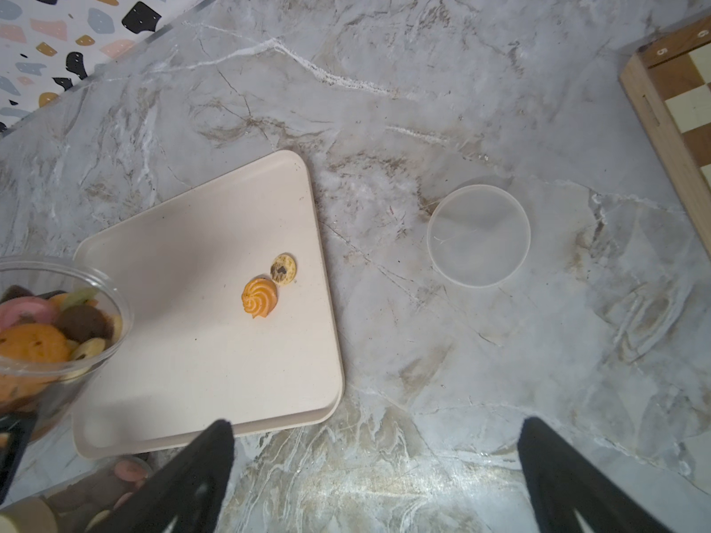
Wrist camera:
Prompt: Can I get the width of the orange swirl cookie at x=261, y=289?
Response: Probably around 40 millimetres.

Prompt: In this picture, how far from the camera is the orange swirl cookie at x=261, y=289?
Response: It's roughly 319 millimetres from the lens.

Prompt: distance from camera to the tray at x=204, y=363?
Response: Roughly 339 millimetres.

